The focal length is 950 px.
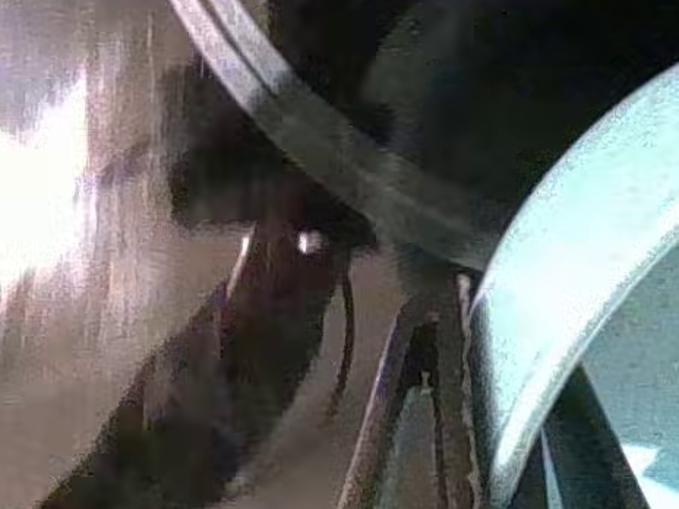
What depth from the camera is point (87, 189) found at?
17.9 centimetres

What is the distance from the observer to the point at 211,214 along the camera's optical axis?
182 millimetres

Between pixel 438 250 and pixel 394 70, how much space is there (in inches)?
1.40

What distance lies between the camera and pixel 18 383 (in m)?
0.19

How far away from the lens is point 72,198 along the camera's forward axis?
17.9 cm

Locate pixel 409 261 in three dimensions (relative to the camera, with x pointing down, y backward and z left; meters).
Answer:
(0.001, -0.187, -0.014)

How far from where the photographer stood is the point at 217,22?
0.560 ft

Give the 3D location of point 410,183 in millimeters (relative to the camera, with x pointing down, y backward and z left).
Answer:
(-13, -182, -14)

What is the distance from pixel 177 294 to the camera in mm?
187

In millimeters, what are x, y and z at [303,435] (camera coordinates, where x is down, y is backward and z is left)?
(38, -199, 7)

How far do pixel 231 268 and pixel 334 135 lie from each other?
0.106ft

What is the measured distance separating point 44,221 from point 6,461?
54 mm

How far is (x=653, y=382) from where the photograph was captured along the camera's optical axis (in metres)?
0.16

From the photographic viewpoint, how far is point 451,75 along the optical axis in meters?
0.18

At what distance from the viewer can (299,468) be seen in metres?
0.20
